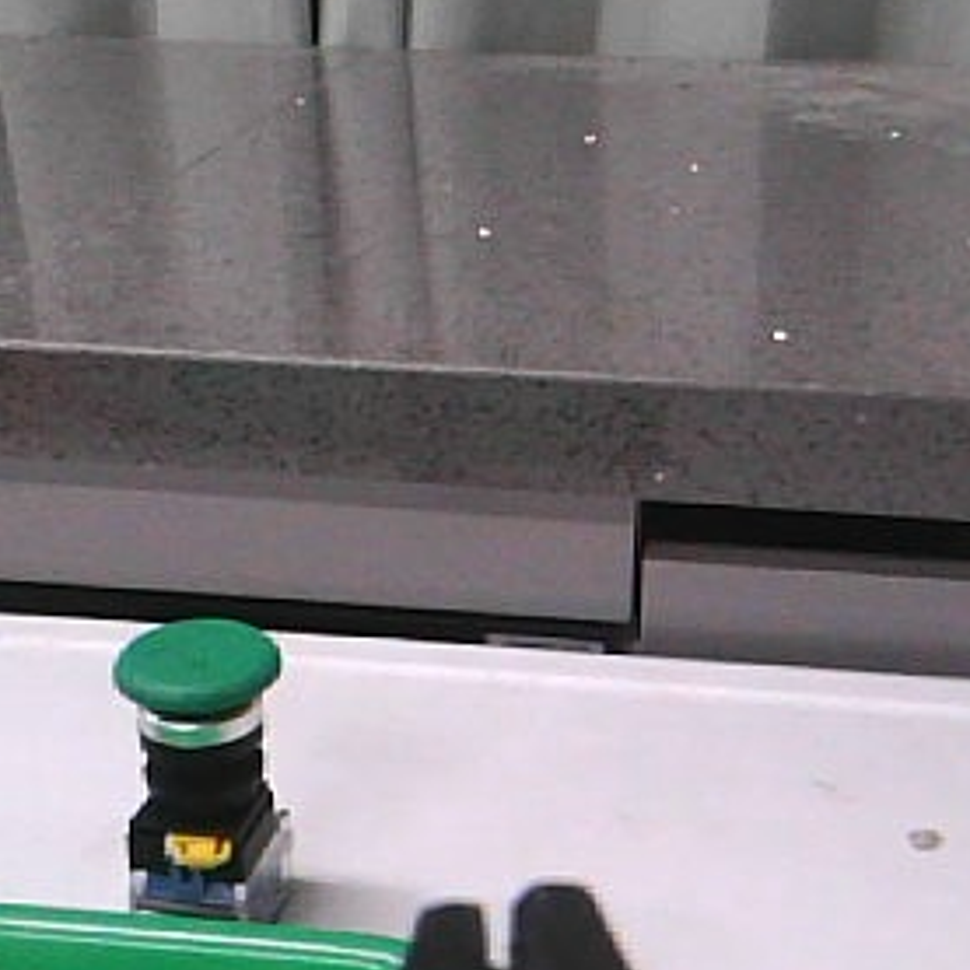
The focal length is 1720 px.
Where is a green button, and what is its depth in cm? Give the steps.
Pixel: (194, 667)
Edge pixels: (117, 668), (278, 668)
Size in the image = 278 - 117 = 161 px
Real size ≈ 3.6 cm
Depth = focal length × real size / size in the image = 1720 × 3.6 / 161 = 38.5 cm
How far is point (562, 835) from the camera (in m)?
0.468
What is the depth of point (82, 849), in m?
0.462
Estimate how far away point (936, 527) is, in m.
0.540
